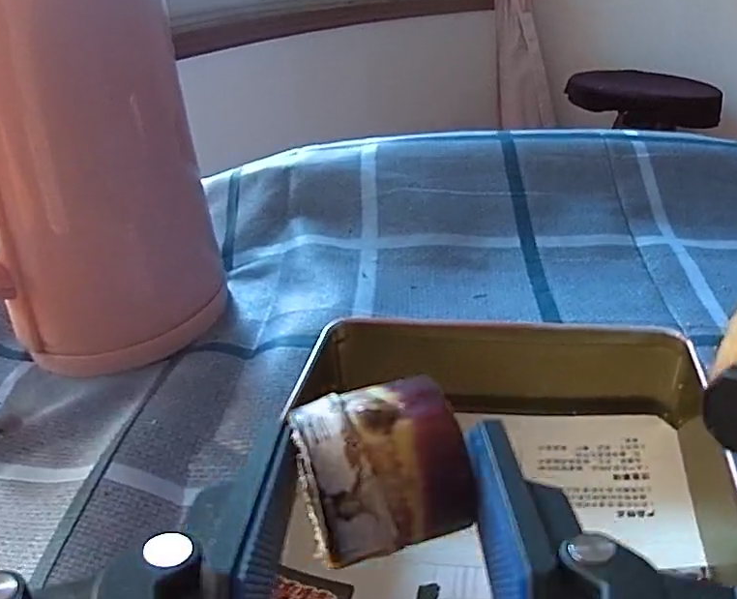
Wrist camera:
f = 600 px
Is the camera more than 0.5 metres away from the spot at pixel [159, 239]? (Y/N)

N

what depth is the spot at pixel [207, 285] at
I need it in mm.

~340 millimetres

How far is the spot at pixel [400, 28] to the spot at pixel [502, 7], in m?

~0.720 metres

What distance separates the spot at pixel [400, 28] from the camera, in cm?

~172.3 centimetres

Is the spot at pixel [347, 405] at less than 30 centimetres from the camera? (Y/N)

Y

